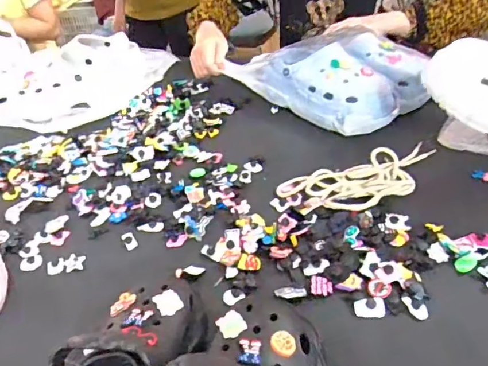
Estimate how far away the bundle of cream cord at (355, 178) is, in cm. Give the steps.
Edge pixels: (284, 205), (436, 151)
Actual span: about 22.8 cm
Apparent span = sqrt((436 - 284)^2 + (205 - 151)^2) = 161 px
Focal length: about 460 px
Distance = focal length * actual span / apparent span = 460 * 22.8 / 161 = 65.1 cm
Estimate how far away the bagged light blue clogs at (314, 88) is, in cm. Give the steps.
Edge pixels: (257, 94), (428, 57)
Actual span: about 31.9 cm
Apparent span = sqrt((428 - 257)^2 + (94 - 57)^2) = 175 px
Distance = focal length * actual span / apparent span = 460 * 31.9 / 175 = 83.9 cm
